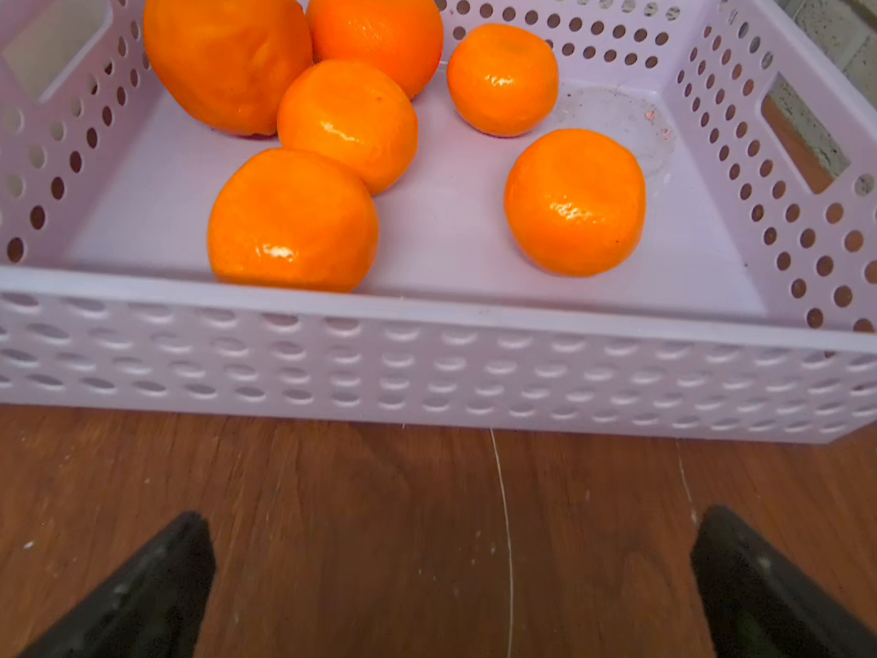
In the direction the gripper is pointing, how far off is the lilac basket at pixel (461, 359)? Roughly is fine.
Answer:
36 mm
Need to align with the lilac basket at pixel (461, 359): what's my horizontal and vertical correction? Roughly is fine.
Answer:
right 1 mm, up 13 mm
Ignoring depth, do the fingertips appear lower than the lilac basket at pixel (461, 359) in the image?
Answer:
yes
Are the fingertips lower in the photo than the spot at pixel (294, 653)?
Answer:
no
